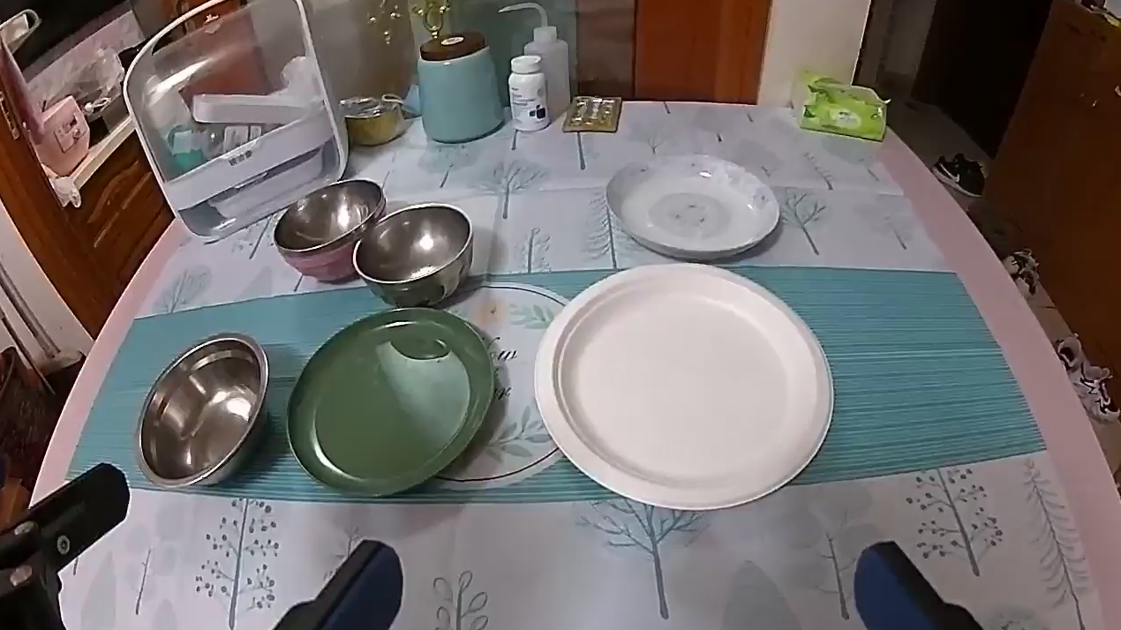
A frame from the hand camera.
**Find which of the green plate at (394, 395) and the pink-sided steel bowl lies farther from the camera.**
the pink-sided steel bowl

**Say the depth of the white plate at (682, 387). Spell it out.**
four hundred ten millimetres

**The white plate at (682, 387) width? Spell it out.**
two hundred twenty-five millimetres

